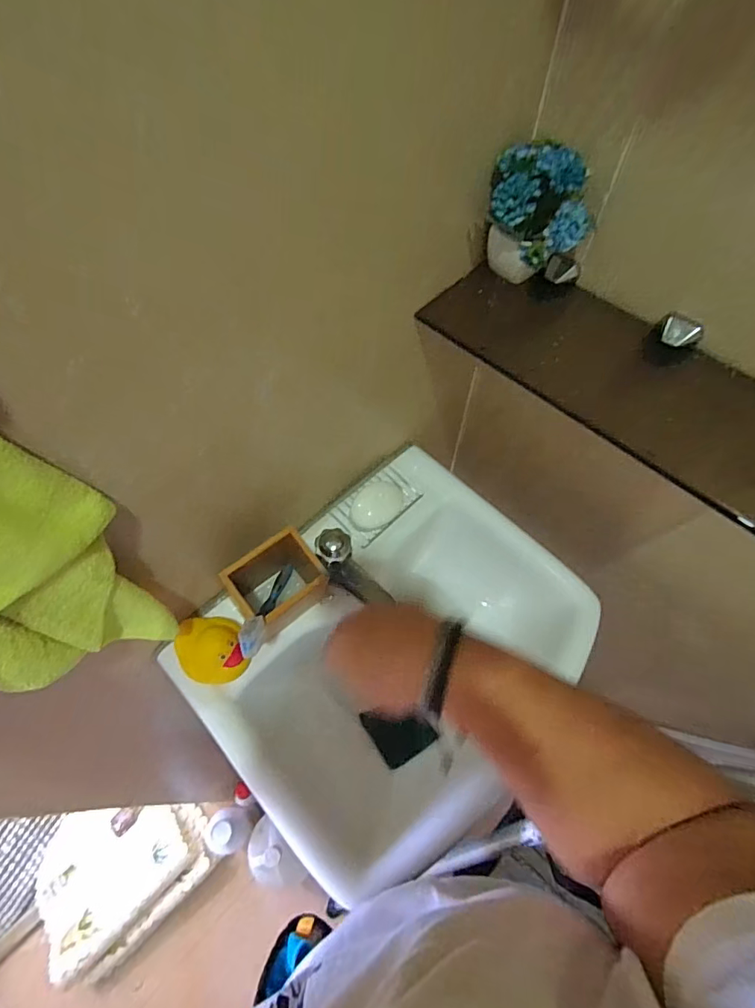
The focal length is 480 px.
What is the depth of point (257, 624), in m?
0.489
